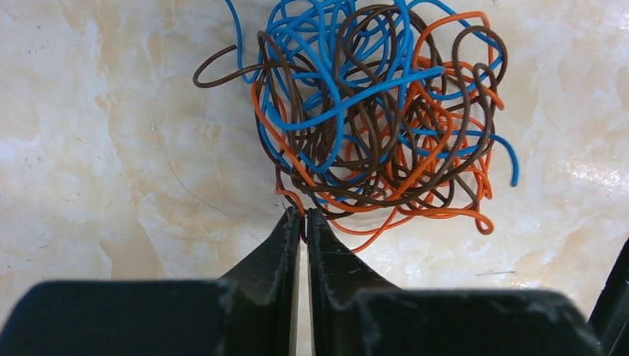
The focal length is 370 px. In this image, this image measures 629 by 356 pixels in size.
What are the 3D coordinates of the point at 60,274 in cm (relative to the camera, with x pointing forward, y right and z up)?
(18.5, -13.1, -4.9)

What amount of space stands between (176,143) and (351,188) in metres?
0.09

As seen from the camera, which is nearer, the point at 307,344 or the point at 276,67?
the point at 276,67

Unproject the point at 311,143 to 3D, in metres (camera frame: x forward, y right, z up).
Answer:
(0.138, -0.001, 0.013)

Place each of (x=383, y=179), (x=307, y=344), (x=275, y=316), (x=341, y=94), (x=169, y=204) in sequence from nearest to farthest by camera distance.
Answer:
(x=275, y=316) → (x=341, y=94) → (x=383, y=179) → (x=169, y=204) → (x=307, y=344)

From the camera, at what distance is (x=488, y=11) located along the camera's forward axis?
0.540 feet

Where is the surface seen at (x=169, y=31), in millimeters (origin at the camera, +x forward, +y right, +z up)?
(161, -64, 65)

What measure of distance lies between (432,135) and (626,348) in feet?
0.56

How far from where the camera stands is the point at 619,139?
181 millimetres

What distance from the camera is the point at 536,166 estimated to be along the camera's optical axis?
0.18m

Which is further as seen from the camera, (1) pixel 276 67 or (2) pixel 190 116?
(2) pixel 190 116

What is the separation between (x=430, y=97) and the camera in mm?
140

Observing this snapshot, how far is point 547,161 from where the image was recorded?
7.17 inches

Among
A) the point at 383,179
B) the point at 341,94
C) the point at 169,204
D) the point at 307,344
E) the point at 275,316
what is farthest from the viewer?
the point at 307,344

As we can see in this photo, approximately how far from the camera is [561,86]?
0.570ft

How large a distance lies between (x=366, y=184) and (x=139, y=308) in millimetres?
121

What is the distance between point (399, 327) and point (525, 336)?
0.01 meters

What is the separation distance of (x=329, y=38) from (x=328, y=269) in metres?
0.09

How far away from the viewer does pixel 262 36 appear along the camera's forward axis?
0.13 m

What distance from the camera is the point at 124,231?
0.18 meters

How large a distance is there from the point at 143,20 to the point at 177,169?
6.8 cm

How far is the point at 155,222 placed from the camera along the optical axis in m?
0.18

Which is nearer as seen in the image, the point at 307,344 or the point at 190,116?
the point at 190,116
